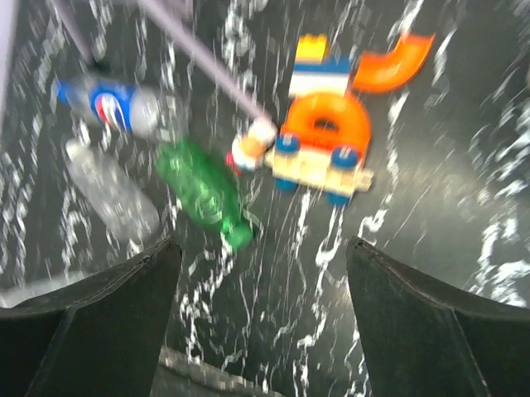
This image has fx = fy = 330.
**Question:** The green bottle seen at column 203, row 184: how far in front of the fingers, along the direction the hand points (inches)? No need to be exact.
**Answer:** 7in

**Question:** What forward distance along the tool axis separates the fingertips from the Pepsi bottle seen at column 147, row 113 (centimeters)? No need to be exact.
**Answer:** 28cm

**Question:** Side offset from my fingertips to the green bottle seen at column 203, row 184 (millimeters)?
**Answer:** Left by 71mm

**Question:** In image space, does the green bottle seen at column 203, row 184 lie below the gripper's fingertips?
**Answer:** No

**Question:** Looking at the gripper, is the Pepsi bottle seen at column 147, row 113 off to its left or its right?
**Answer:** Left

